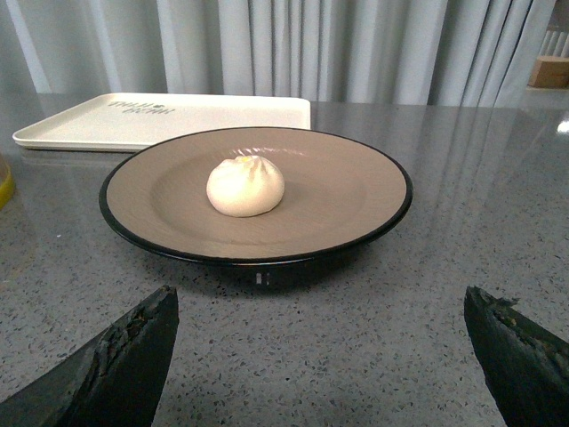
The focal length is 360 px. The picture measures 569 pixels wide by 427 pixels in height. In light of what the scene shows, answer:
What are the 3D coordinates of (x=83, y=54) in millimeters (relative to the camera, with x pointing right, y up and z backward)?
(-409, 330, -710)

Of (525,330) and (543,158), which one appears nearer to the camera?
(525,330)

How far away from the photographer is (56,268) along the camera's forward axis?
0.245m

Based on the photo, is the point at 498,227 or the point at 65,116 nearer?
the point at 498,227

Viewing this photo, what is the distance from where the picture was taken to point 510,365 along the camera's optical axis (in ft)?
0.267

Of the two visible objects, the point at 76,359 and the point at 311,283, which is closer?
the point at 76,359

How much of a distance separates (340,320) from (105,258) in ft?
0.565

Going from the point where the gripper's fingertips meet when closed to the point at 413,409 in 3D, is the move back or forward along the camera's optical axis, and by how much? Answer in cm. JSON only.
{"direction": "forward", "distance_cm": 6.1}

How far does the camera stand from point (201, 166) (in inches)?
12.71

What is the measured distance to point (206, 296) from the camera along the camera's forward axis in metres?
0.222

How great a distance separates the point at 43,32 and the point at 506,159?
2.686ft

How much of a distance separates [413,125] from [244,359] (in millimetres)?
487

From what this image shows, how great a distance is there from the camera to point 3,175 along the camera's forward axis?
33.3cm

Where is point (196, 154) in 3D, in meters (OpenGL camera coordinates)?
(-0.082, 0.058, -0.326)

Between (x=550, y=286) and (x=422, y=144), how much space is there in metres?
0.289

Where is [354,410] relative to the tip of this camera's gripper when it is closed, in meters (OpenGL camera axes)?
(0.024, -0.066, -0.060)

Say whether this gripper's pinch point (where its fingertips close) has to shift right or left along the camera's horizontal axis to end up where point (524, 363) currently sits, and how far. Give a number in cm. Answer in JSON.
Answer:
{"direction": "right", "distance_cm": 4.5}

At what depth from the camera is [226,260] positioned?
17.8 centimetres

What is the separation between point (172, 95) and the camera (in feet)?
2.157

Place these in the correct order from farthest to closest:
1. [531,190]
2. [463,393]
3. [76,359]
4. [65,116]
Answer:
[65,116]
[531,190]
[463,393]
[76,359]

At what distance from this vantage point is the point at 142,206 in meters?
0.242

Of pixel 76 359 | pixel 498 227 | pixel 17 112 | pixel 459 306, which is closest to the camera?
pixel 76 359

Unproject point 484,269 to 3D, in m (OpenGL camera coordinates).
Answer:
(0.143, -0.037, -0.252)

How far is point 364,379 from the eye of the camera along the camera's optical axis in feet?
0.572

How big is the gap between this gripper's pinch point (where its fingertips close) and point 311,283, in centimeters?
13.6

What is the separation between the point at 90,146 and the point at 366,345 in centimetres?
40.6

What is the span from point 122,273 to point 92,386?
0.193m
